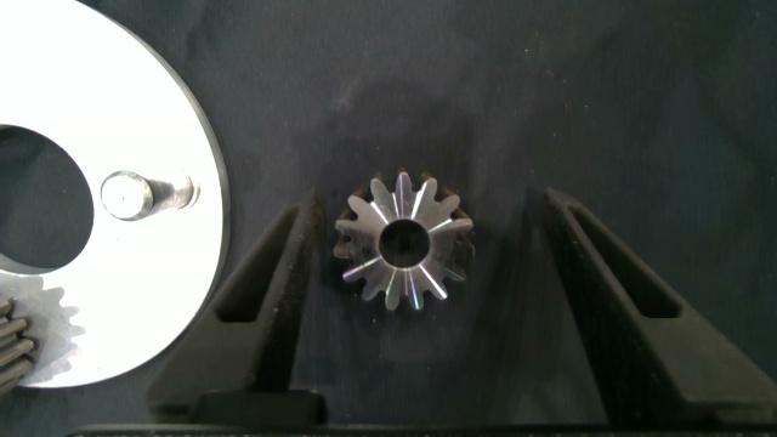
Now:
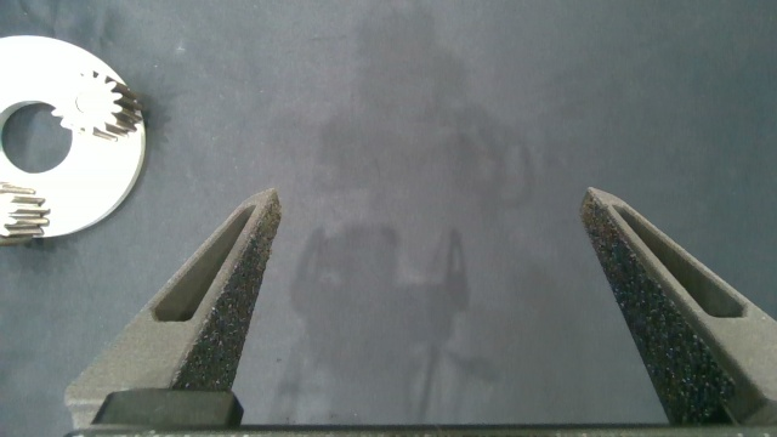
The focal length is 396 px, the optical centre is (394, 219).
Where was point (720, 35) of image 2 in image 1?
out of view
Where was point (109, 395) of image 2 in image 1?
on the gripper
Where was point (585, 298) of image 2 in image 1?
out of view
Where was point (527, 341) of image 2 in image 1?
out of view
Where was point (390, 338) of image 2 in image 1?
out of view
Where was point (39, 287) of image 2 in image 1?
out of view
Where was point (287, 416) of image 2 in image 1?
out of view
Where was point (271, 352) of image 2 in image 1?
out of view
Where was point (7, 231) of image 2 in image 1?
out of view
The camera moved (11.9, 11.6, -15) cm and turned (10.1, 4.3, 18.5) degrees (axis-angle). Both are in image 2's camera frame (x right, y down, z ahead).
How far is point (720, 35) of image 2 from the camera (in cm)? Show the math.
Match in image 1: out of view, so can't triangulate
Estimated depth ≈ 32.6 cm
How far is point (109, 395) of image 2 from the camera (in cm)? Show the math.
Match in image 1: it moves with the camera, so can't triangulate
Estimated depth ≈ 6.3 cm
